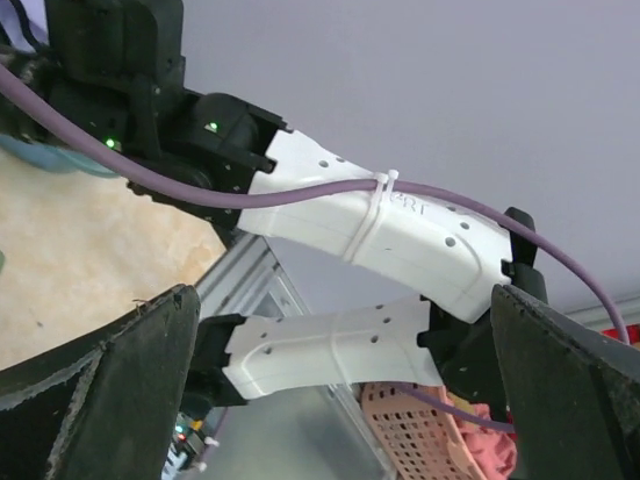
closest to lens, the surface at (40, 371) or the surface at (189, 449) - the surface at (40, 371)
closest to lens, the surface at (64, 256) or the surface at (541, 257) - the surface at (64, 256)
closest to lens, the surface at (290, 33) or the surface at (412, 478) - the surface at (290, 33)
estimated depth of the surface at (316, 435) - 799 mm
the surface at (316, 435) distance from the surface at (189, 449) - 264 mm
